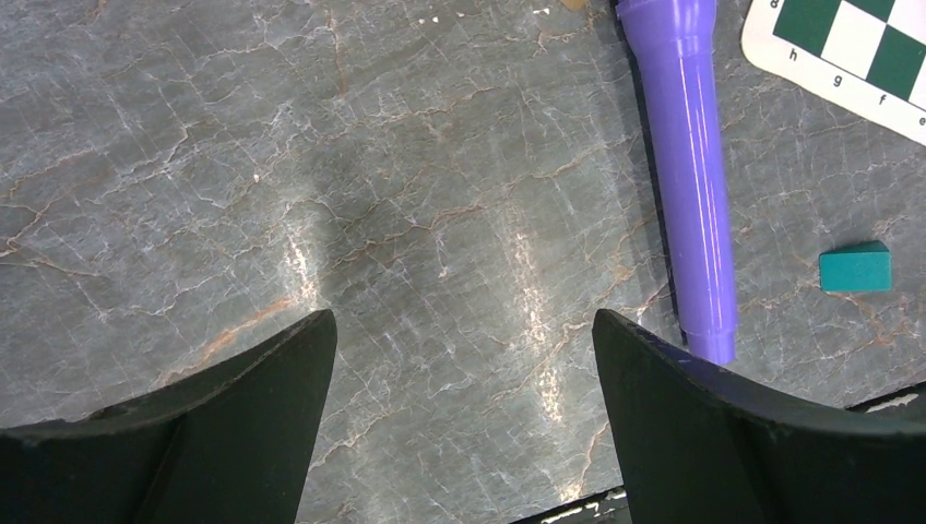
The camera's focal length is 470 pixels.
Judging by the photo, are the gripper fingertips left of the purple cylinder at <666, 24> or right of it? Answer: Left
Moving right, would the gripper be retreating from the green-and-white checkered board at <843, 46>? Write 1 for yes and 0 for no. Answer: 0
